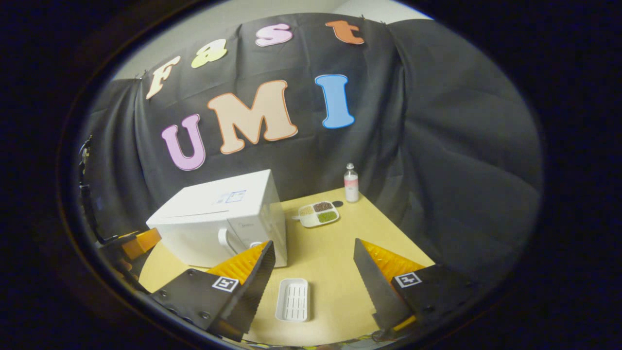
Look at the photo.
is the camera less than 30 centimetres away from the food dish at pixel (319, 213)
nope
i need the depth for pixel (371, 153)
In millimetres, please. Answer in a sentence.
Seen from the camera, pixel (371, 153) lies at a depth of 745 millimetres.
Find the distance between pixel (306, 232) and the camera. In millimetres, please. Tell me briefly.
The distance between the lens and pixel (306, 232) is 524 millimetres.
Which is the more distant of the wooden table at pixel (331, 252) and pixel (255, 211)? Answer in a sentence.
Depth comparison of the wooden table at pixel (331, 252) and pixel (255, 211): the farther is the wooden table at pixel (331, 252).
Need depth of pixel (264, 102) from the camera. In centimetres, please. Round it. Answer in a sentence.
From the viewpoint of this photo, pixel (264, 102) is 55 centimetres away.
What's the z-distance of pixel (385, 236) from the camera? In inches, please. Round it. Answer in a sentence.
The estimated depth of pixel (385, 236) from the camera is 17 inches.
